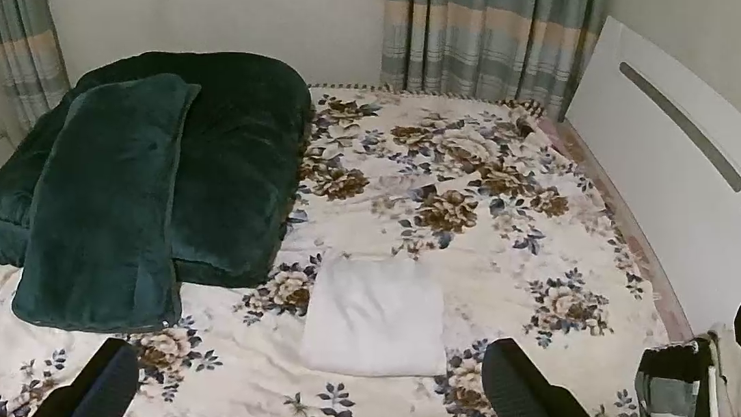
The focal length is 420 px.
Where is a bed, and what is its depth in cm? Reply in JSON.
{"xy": [545, 233], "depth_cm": 90.1}
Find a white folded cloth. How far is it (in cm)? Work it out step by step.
Position in the image: (374, 319)
Edge pixels: (307, 312), (442, 320)
Apparent size = √((442 - 307)² + (320 - 312)²) = 135 px
Actual size ≈ 24.5 cm
Depth = focal length × actual size / apparent size = 420 × 24.5 / 135 = 76.2 cm
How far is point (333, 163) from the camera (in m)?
1.096
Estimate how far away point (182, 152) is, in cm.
90.7
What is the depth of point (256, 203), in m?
0.859
